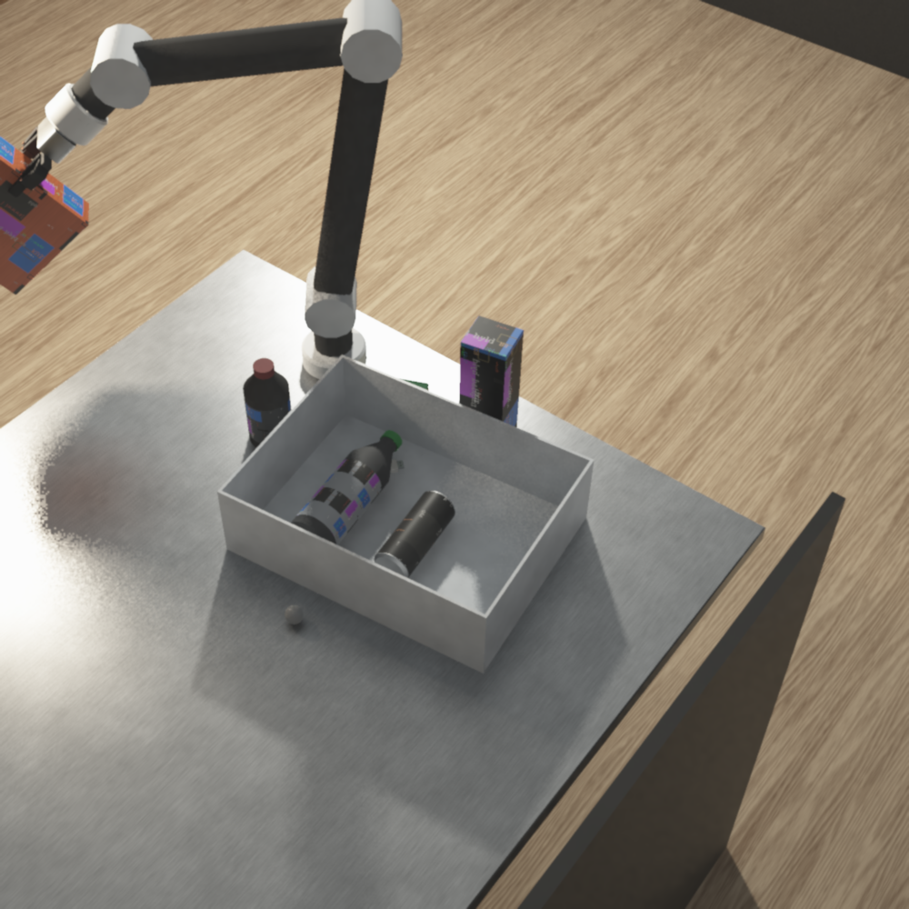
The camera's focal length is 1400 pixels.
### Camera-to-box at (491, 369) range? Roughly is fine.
1.9 m.

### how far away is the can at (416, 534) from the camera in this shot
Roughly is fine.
1.9 m.

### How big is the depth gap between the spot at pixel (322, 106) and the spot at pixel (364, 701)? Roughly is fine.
2.4 m.

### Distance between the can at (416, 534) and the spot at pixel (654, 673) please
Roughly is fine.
0.4 m.

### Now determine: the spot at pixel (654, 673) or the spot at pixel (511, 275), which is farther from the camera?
The spot at pixel (511, 275).

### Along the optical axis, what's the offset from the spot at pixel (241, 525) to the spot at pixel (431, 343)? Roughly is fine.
1.6 m.

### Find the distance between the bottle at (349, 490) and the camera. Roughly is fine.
1.9 m.

